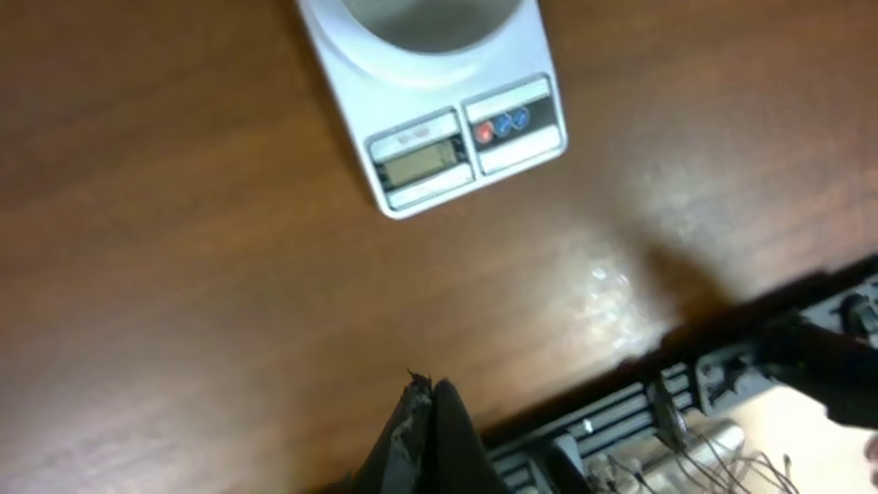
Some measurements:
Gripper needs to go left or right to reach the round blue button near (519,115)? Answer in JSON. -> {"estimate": "right"}
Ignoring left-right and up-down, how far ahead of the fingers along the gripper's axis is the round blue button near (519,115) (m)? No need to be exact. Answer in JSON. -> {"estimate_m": 0.27}
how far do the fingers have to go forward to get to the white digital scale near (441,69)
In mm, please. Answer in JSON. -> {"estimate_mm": 244}
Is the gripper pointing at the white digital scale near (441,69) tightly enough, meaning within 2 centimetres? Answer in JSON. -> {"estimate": false}
